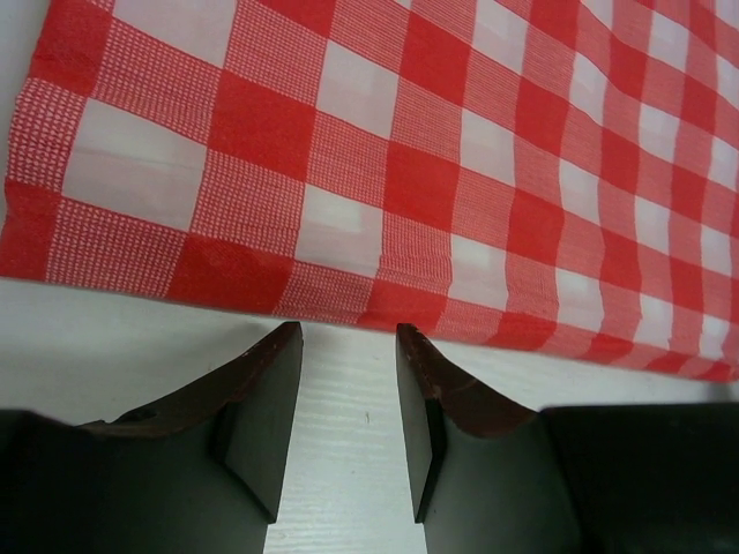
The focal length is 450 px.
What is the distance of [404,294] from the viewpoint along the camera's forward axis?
6.96 inches

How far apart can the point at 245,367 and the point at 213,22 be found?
0.113 metres

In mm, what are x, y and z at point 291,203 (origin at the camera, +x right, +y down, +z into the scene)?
(-28, -28, 158)

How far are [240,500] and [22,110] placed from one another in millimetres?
119

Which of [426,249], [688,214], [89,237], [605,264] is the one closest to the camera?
[89,237]

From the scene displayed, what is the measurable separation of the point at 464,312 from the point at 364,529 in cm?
9.9

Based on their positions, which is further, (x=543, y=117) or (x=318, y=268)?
(x=543, y=117)

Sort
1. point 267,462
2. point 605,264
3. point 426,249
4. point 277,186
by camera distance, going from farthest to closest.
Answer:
point 605,264 → point 426,249 → point 277,186 → point 267,462

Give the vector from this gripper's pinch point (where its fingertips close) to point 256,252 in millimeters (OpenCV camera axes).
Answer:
(-33, -27, 3)

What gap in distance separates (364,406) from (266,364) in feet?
0.289

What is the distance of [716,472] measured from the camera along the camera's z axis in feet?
0.102

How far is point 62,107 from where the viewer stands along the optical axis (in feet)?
0.414

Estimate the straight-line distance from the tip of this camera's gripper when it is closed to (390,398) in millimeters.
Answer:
54

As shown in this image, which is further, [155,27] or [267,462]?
[155,27]

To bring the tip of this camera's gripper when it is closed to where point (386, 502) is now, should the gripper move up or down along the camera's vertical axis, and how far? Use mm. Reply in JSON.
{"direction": "down", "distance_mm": 76}

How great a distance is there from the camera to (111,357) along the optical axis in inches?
5.45

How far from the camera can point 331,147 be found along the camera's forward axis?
16.7cm

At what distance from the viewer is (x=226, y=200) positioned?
148 millimetres

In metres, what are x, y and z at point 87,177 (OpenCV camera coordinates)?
(-0.083, -0.031, 0.131)

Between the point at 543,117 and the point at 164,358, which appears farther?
the point at 543,117

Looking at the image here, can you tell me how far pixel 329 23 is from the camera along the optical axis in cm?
16.5

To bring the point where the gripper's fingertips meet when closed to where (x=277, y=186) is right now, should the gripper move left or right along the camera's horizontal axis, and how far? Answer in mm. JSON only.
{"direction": "left", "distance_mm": 27}

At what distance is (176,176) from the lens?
0.142m

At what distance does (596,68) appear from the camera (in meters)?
0.246

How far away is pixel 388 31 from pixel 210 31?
0.233 feet

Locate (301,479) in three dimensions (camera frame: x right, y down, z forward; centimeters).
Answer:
(-2.7, 7.4, 17.0)

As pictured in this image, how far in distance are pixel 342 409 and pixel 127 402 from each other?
0.076 m
